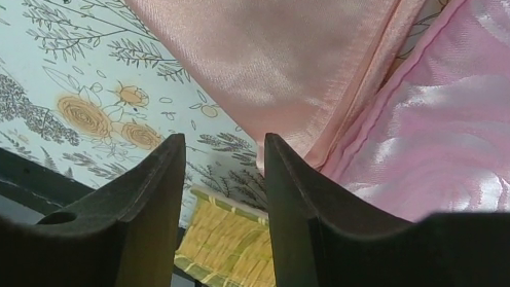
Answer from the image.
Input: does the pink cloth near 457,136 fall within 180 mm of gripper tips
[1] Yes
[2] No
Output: 1
